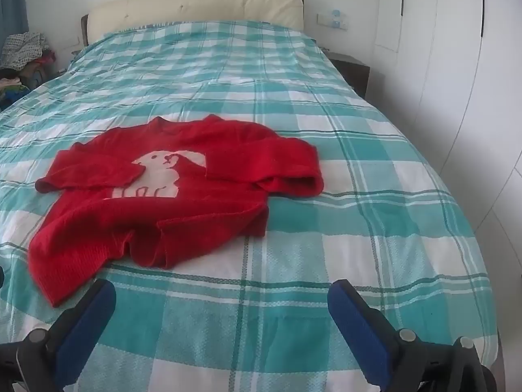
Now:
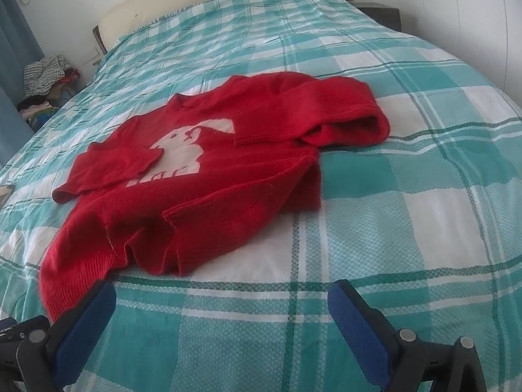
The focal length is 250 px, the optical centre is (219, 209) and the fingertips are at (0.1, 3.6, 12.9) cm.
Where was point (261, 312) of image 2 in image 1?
[222, 296]
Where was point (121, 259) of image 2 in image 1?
[118, 253]
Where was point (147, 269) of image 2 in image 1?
[138, 262]
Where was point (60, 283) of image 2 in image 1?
[52, 265]
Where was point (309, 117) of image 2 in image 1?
[265, 168]
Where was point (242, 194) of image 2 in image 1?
[215, 220]
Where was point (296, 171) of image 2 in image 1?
[254, 212]
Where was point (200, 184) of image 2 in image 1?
[184, 206]
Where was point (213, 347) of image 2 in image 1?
[189, 318]
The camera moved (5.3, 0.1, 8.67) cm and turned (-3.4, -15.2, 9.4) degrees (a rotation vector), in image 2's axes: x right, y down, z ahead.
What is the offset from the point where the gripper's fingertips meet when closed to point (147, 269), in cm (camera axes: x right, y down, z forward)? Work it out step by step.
Same point in image 1: (138, 262)
Lens distortion: small
With the camera's turn undone = (138, 262) rotated by (3.4, 15.2, -9.4) degrees = (215, 251)
Disparity in x = 215 - 147 = 68 px
Pixels from centre = 215 - 219 = -4 px
Depth = (focal length * move right - pixels from centre * move ahead) / disparity = (250 * 5.3 - (-4) * 8.67) / 68 = (1325 - (-34.68)) / 68 = 1359.68 / 68 = 20.0 cm
Right of the camera ~ -6.0 cm
Down from the camera ~ 5.1 cm
Offset = (right, down, depth) - fingertips = (-6.0, 5.1, 20.0) - (0.1, 3.6, 12.9) = (-6.1, 1.5, 7.1) cm
Between the fingers? no
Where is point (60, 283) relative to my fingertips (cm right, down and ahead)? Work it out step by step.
Same point in image 1: (52, 265)
Lens distortion: large, but it mostly cancels out here
With the camera's turn undone = (52, 265) rotated by (3.4, 15.2, -9.4) degrees = (145, 262)
Disparity in x = 145 - 60 = 85 px
Pixels from centre = 145 - 219 = -74 px
Depth = (focal length * move right - pixels from centre * move ahead) / disparity = (250 * 5.3 - (-74) * 8.67) / 85 = (1325 - (-641.58)) / 85 = 1966.58 / 85 = 23.1 cm
Right of the camera ~ -18.0 cm
Down from the camera ~ 8.4 cm
Offset = (right, down, depth) - fingertips = (-18.0, 8.4, 23.1) - (0.1, 3.6, 12.9) = (-18.1, 4.8, 10.2) cm
Between the fingers? no
